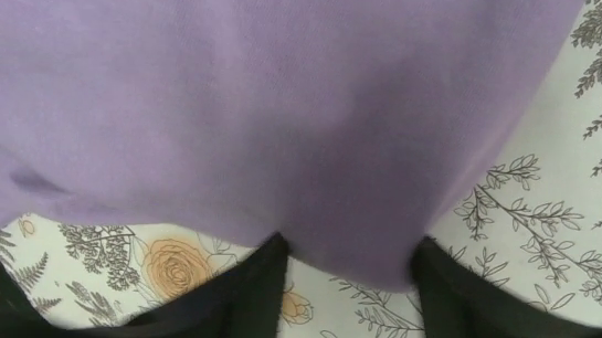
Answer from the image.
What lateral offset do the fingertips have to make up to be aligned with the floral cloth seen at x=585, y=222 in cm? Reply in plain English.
The off-center distance of the floral cloth seen at x=585, y=222 from the gripper centerline is 7.7 cm right.
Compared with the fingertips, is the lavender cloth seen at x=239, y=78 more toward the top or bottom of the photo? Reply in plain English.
The lavender cloth seen at x=239, y=78 is closer to the top edge than the fingertips.
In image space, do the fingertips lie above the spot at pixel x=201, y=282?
Yes.
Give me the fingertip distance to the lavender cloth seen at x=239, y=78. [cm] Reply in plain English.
From the end effector fingertips to the lavender cloth seen at x=239, y=78 it is 6.6 cm.
